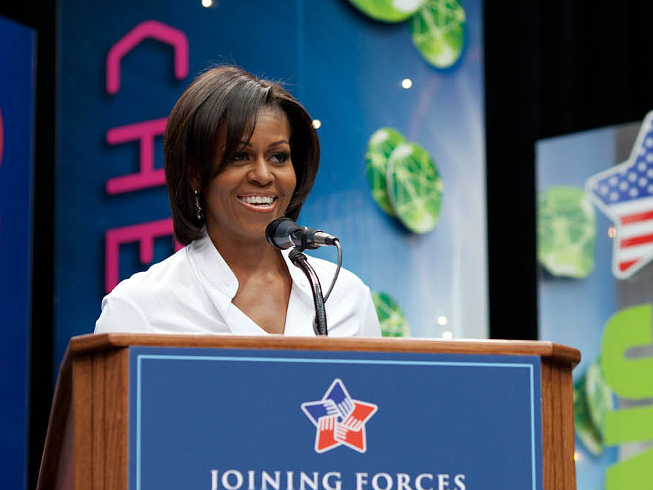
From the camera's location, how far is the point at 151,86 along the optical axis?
9541 mm

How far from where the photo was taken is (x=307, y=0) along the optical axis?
30.4ft

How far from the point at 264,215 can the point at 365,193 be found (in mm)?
4701

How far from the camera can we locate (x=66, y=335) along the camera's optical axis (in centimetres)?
944

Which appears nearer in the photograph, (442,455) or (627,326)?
(442,455)

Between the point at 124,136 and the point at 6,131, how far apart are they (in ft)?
2.38

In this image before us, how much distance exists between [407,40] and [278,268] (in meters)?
5.12

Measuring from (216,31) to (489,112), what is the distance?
331cm

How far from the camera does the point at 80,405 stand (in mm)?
3719

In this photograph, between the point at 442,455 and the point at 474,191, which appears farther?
the point at 474,191

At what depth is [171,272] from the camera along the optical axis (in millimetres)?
4840

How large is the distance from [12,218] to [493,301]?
3875 mm

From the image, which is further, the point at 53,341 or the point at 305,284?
the point at 53,341

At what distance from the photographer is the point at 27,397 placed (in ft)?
28.4

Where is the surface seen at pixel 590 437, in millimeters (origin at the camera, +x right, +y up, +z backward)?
(873, -635, -11034)

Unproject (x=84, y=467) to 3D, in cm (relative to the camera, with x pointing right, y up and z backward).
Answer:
(-27, -24, -369)

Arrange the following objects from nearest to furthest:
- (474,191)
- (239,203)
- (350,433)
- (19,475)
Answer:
(350,433) → (239,203) → (19,475) → (474,191)

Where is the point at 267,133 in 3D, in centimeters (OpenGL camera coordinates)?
(-9, 16, -485)

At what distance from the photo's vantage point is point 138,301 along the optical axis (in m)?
4.72

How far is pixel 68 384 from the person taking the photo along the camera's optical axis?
156 inches

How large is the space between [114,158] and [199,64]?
0.39 m

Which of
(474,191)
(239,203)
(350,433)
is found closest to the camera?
(350,433)

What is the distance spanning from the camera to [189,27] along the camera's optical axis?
948cm
